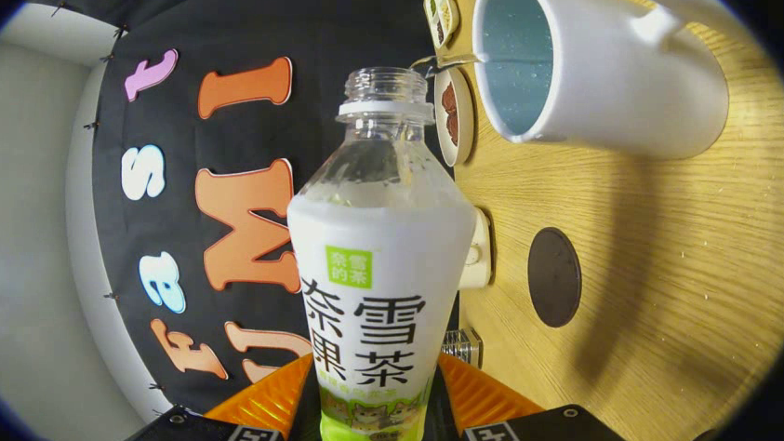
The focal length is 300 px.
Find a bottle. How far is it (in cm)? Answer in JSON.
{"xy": [380, 271], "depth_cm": 7.8}
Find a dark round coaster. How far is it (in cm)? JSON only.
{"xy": [553, 277], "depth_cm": 23.7}
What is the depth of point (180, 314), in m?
0.836
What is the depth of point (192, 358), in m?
0.877
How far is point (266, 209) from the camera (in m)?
0.707
